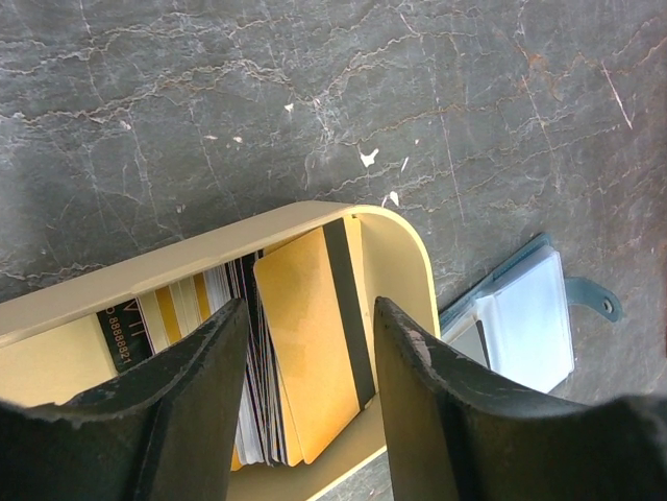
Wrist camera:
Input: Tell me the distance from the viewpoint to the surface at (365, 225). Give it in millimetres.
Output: 184 mm.
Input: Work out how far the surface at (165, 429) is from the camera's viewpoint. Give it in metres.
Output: About 0.065 m.
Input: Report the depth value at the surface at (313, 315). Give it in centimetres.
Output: The surface at (313, 315) sits about 16.7 cm away.
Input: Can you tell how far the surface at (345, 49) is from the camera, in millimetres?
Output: About 193 mm from the camera.
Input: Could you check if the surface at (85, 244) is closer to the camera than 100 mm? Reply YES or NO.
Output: NO
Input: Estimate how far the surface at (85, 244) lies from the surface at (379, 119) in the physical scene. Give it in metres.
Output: ~0.135 m
